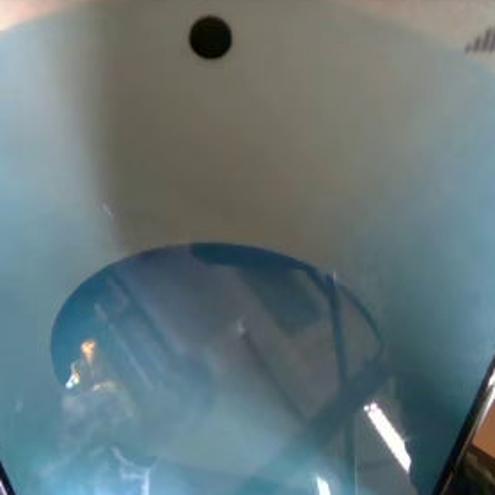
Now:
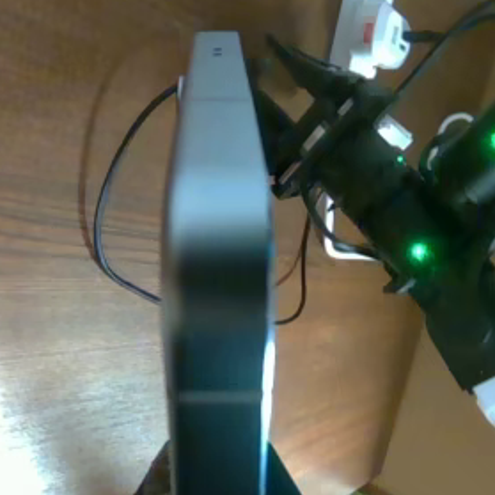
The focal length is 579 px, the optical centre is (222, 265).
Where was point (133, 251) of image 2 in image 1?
hidden
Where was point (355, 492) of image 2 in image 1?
hidden
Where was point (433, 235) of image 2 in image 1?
moved
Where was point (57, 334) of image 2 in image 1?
hidden
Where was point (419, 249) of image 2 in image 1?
moved
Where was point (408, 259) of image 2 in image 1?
moved
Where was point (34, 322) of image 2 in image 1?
hidden
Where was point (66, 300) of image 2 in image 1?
hidden
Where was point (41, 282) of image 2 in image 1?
hidden
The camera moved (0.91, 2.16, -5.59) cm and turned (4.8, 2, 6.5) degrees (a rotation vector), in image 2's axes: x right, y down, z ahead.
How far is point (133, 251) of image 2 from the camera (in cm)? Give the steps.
In image 1: hidden, so can't triangulate
Estimated depth ≈ 43.0 cm
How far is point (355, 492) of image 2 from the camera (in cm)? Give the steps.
In image 1: hidden, so can't triangulate
Estimated depth ≈ 93.5 cm
